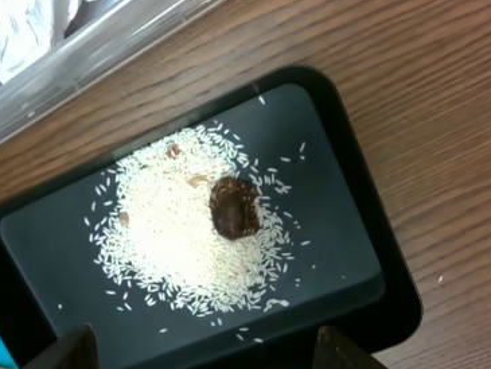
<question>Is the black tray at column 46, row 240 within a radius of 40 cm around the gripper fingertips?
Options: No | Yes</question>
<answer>Yes</answer>
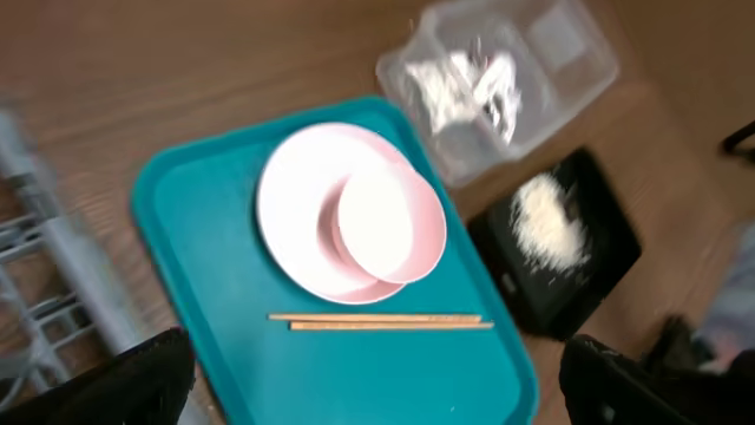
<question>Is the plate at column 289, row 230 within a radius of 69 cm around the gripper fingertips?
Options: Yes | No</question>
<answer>Yes</answer>
